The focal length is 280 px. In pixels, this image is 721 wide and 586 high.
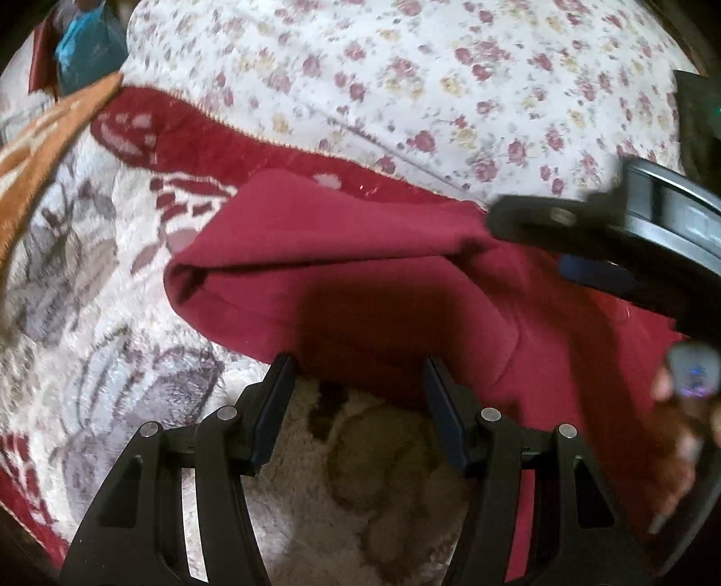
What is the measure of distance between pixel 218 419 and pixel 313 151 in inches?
11.96

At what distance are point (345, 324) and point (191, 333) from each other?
0.269ft

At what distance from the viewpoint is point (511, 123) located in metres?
0.235

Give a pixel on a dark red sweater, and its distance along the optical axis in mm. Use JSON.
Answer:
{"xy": [370, 289], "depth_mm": 129}

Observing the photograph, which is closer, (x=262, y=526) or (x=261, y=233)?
(x=262, y=526)

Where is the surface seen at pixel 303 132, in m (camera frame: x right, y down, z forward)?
(-0.063, -0.194, 0.286)

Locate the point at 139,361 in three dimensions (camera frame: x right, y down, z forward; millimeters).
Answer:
(-118, 36, 114)

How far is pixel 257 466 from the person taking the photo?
0.203ft

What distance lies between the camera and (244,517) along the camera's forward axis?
0.043 meters

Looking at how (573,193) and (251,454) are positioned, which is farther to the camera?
(573,193)

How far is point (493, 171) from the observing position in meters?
0.267

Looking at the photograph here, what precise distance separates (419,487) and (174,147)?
1.204ft

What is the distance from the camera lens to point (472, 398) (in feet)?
0.263

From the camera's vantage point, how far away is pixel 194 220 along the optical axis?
0.680 ft

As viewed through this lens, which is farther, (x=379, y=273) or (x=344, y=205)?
(x=344, y=205)

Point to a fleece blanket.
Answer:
(104, 316)

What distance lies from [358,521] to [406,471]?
0.101 feet

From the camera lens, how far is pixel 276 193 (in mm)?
167

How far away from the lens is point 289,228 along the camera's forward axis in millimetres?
137
